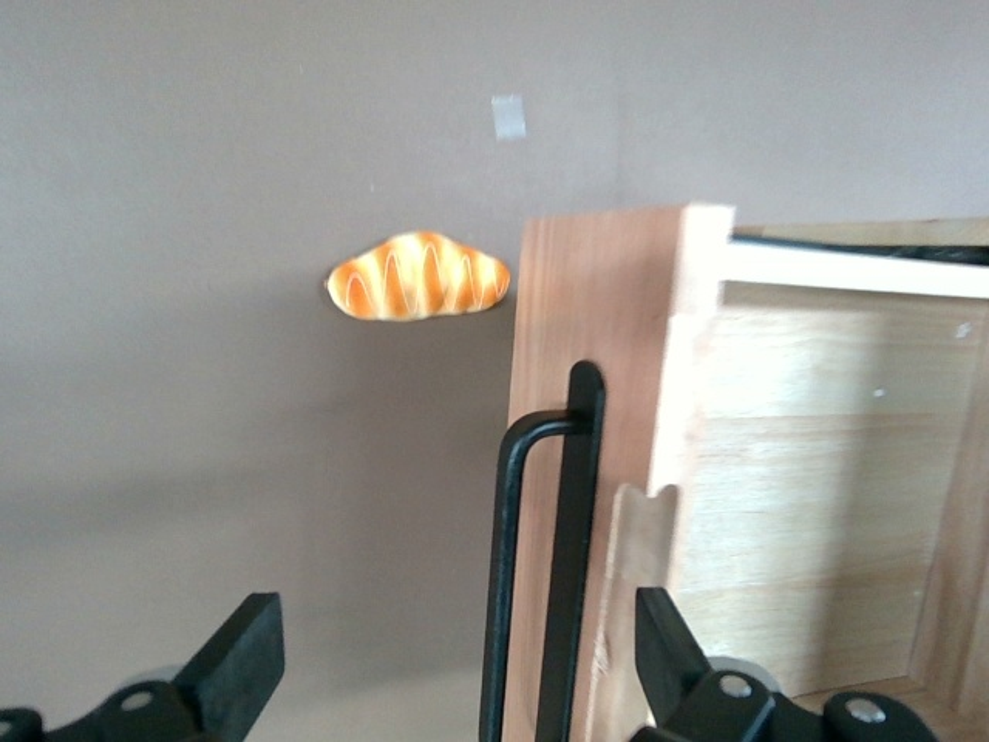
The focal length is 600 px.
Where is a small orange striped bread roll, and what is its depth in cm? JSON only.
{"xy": [418, 277], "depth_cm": 42.8}
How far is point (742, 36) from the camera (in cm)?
50.3
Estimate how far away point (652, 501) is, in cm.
20.4
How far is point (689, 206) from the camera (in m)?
0.17
